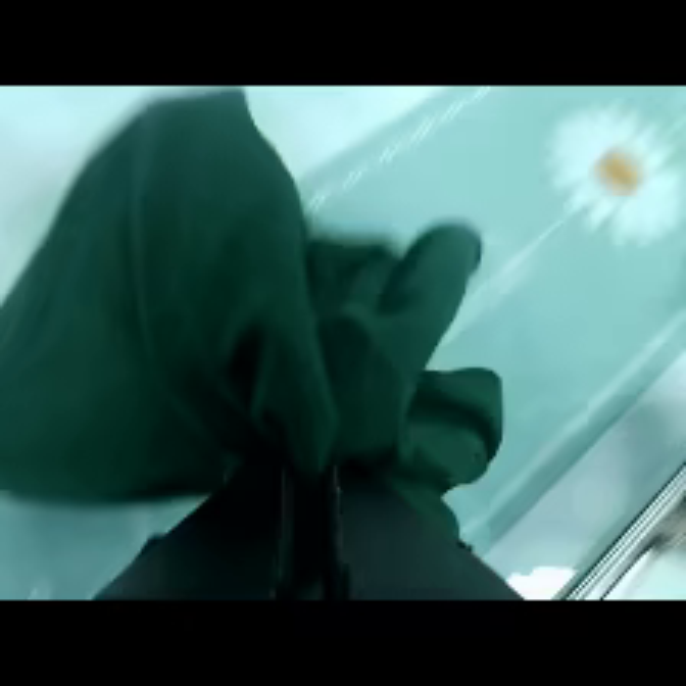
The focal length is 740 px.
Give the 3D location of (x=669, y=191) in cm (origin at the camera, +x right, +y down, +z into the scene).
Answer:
(25.5, -12.0, 53.7)

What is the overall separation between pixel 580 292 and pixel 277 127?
9.01 inches

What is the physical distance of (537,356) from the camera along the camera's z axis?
0.47m

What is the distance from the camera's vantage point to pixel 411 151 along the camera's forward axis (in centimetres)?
47.8

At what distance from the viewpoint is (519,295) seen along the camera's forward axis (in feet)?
1.58

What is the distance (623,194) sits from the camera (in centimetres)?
52.9

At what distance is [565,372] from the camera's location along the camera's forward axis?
1.565ft

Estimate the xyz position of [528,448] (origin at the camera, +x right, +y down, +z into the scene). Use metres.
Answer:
(0.130, 0.059, 0.460)

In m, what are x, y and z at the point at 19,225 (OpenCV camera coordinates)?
(-0.162, -0.070, 0.397)

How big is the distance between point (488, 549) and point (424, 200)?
22.2cm

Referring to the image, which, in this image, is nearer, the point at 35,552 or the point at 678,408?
the point at 35,552

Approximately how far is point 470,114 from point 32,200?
28.6 cm

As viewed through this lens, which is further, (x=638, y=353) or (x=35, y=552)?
(x=638, y=353)

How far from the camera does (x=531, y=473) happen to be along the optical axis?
458 mm

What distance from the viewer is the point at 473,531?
0.44m

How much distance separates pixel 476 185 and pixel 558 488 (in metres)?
0.20

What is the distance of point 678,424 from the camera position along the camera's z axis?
49.8 centimetres

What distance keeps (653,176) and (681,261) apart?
2.60 inches

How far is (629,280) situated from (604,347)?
5.7 cm

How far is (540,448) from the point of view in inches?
18.18

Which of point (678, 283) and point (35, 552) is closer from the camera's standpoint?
point (35, 552)
